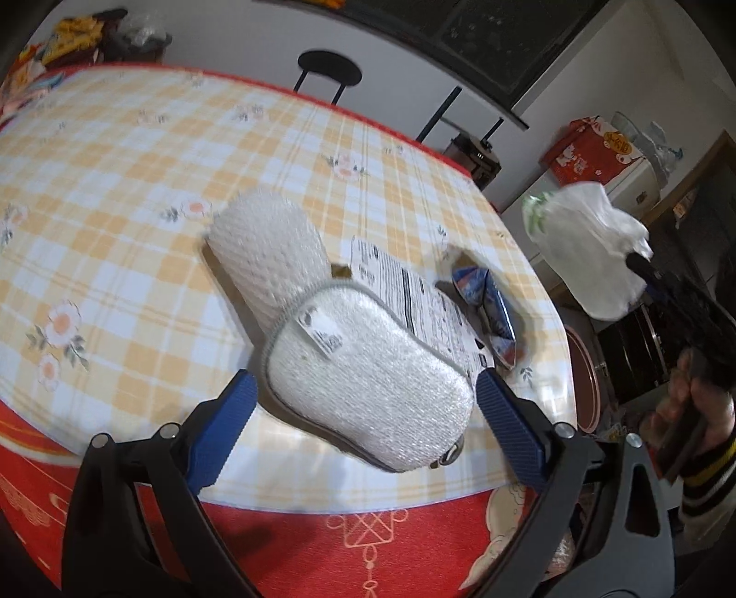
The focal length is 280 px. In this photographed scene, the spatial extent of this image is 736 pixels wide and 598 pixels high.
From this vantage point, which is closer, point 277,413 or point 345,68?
point 277,413

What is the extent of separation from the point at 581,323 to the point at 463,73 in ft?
9.21

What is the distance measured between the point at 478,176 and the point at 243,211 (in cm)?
123.9

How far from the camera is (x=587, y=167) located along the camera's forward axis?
1.13 metres

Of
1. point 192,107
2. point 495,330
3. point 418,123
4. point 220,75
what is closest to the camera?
point 495,330

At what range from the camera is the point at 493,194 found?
69.36 inches

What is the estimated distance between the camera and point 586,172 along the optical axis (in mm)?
1139

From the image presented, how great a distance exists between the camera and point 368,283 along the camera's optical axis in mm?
196

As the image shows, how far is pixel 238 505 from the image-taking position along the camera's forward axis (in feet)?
0.42

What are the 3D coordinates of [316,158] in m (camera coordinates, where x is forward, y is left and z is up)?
(0.351, 0.071, 0.187)

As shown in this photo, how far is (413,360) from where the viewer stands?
17.6 cm

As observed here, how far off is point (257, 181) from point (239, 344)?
18.6 centimetres

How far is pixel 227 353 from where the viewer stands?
17.9 centimetres

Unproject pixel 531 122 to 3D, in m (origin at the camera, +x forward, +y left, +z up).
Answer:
(1.256, -0.980, 1.038)

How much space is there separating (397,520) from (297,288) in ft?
0.62

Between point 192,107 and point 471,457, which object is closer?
point 471,457

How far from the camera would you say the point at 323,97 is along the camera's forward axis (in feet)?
3.59
